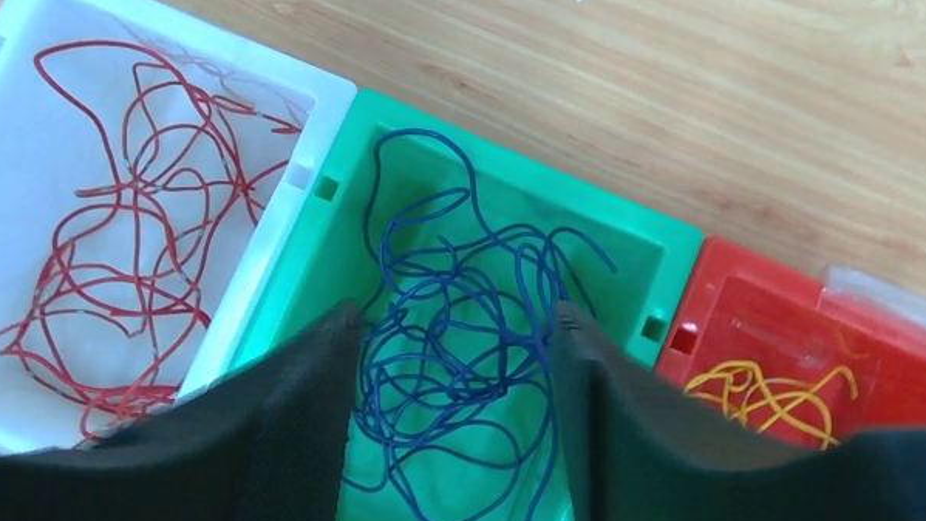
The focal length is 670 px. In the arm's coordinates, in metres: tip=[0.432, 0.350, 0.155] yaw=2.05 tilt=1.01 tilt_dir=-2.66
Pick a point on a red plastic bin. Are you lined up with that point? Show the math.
Red plastic bin: at (858, 340)
Going straight down, the gripper lands at: (471, 322)
Gap right in the image ≈ 0.132 m
Gap up in the image ≈ -0.007 m
Image right, in the arm's axes = (cos(yaw), sin(yaw)) = (cos(2.05), sin(2.05)) = (-0.461, 0.887)
Image up, in the arm's axes = (-sin(yaw), cos(yaw)) = (-0.887, -0.461)
Move = gap right · image right + gap up · image up = 0.132 · (-0.461, 0.887) + (-0.007) · (-0.887, -0.461) = (-0.055, 0.120) m
Goal = tip + move = (0.432, 0.350) + (-0.055, 0.120) = (0.377, 0.470) m
Length of the move = √((-0.055)² + 0.120²) = 0.132 m
Lined up (within 0.02 m)? 0.132 ≥ 0.02, so no
